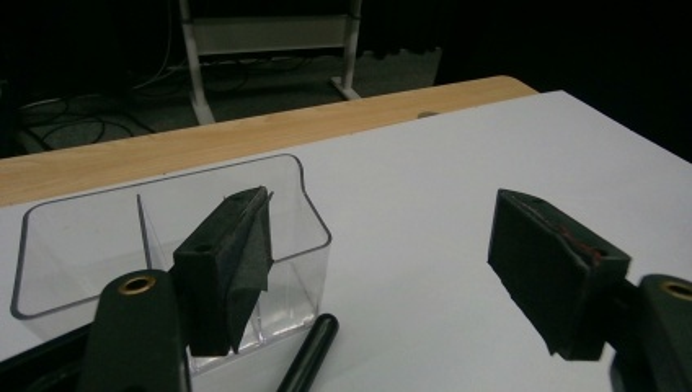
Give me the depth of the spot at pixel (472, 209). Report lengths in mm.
345 millimetres.
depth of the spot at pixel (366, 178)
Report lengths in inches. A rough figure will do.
14 inches.
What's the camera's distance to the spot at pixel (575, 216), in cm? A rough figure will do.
36 centimetres.
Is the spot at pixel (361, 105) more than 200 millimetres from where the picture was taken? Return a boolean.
True
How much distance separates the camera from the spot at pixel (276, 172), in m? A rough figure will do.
0.21 metres.
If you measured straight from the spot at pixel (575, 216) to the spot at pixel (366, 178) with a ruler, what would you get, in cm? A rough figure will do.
21 centimetres.
